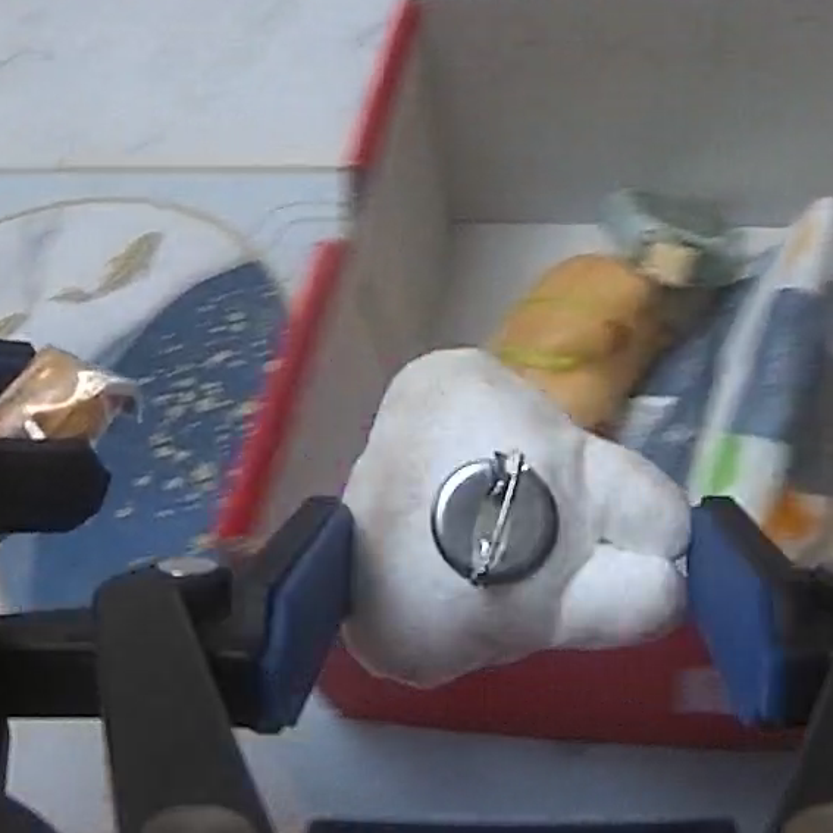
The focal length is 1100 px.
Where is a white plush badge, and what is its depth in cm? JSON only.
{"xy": [420, 623], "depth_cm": 13.6}
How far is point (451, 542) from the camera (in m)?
0.14
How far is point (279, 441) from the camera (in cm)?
24.9
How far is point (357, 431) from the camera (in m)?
0.30
